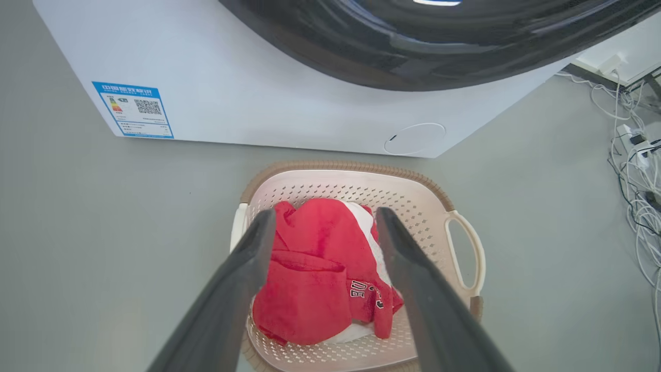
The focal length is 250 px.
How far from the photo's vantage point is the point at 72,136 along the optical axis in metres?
0.350

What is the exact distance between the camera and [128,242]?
32.4cm

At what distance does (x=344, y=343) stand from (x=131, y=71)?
1.314 ft

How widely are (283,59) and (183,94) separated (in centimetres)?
13.4

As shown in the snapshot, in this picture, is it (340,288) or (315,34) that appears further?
(340,288)

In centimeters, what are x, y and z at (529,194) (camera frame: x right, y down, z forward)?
(50.0, 3.8, 61.2)

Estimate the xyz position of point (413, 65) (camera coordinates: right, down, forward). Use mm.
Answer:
(84, -113, 247)

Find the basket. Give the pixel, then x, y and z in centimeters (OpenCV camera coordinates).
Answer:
[351, 188], at (3.3, 1.4, 36.8)

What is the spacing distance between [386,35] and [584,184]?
33.84 inches

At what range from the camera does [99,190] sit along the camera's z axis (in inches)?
13.24

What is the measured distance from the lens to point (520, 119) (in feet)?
2.377

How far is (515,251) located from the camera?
52.3cm

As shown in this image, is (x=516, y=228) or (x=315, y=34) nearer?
(x=315, y=34)

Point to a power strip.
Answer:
[626,137]

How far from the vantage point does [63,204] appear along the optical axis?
318mm

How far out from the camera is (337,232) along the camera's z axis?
1.124 feet

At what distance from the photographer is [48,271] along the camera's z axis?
284 mm

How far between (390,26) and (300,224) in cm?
24.0

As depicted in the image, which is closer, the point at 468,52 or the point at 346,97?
the point at 468,52
